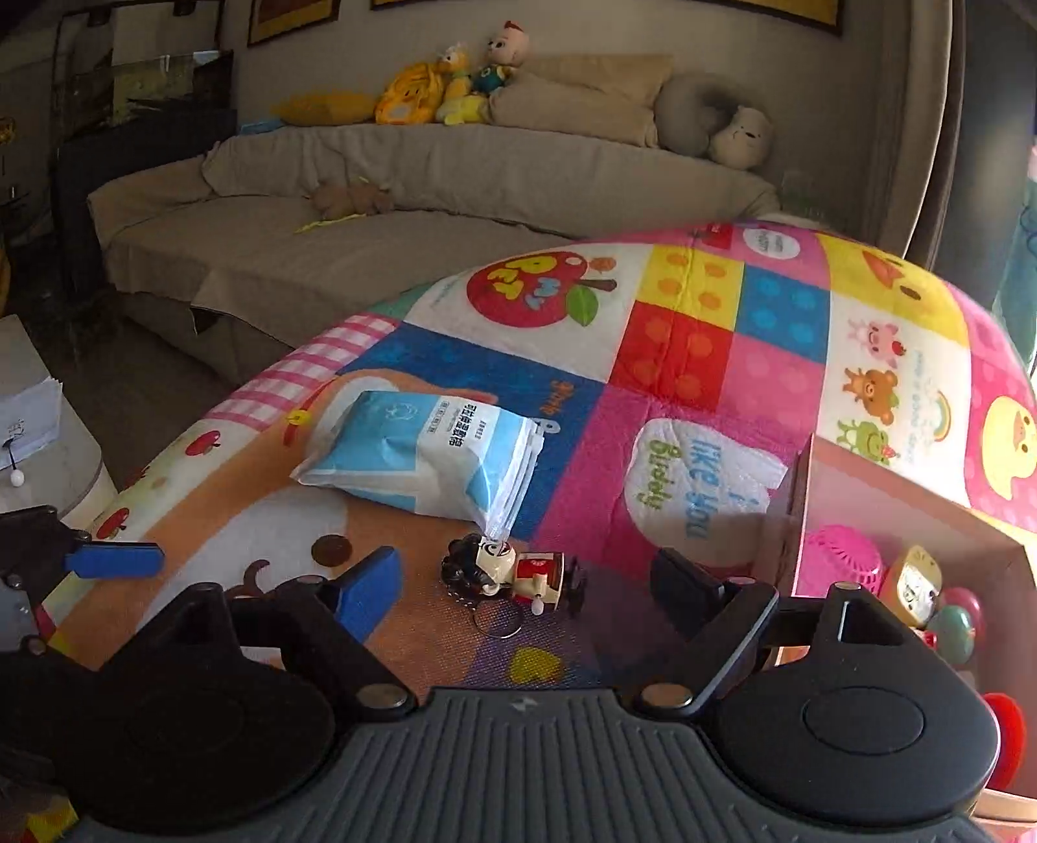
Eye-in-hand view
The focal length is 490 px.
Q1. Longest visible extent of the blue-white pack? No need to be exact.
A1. I'd guess 0.11 metres.

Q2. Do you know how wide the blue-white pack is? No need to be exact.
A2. Maybe 0.07 metres.

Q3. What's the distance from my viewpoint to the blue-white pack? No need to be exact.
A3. 0.24 metres from the camera.

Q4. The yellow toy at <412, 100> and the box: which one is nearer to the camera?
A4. That's the box.

